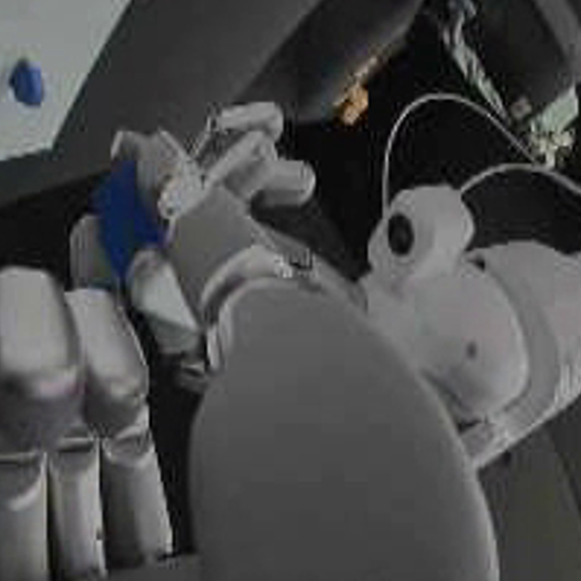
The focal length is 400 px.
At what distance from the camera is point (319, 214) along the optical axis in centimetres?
264.1

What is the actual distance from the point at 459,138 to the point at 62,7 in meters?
2.751

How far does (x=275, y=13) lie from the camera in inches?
19.52

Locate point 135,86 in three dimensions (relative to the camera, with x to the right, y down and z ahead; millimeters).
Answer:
(-145, -168, 355)

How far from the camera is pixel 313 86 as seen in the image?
1280mm

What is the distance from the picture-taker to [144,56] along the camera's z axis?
328mm

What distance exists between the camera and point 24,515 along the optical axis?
0.235 feet

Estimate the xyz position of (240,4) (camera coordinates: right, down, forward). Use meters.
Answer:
(-0.040, -0.253, 0.398)

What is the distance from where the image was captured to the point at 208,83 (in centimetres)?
51.3

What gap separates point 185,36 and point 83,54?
0.143m

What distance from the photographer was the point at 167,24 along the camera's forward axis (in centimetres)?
31.8

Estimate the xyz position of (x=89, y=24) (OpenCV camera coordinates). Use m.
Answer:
(-0.125, -0.149, 0.221)

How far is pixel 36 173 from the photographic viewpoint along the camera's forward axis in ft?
1.029

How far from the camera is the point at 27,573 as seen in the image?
0.071m
